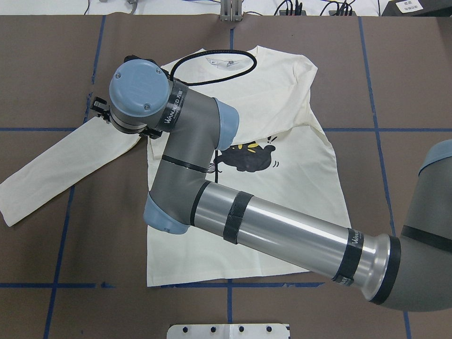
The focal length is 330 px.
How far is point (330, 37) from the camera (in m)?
1.02
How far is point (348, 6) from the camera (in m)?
1.14
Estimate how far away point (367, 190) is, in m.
0.84
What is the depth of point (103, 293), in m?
0.75
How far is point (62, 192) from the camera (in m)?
0.83
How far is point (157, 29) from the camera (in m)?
1.02
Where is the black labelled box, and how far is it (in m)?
(396, 8), 1.113 m
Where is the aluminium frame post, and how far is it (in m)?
(230, 10), 0.991 m
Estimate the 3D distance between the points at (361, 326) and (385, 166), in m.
0.40
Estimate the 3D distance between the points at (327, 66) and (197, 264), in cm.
67.3
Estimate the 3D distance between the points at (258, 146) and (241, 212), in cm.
43.8
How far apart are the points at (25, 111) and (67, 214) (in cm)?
32.9
